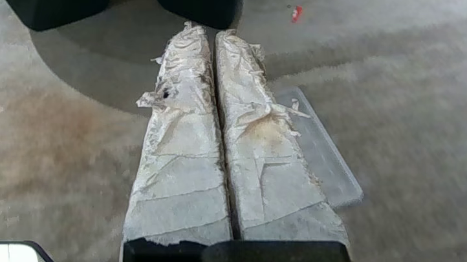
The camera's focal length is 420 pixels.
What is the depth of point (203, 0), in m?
1.02
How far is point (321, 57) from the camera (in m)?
0.96
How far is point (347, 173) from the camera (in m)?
0.76
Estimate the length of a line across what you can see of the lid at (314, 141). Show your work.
Actual span ≈ 27.9 cm
Endpoints: (284, 87), (350, 205)
Span in the image = √((350 - 284)² + (205 - 87)²) = 135 px
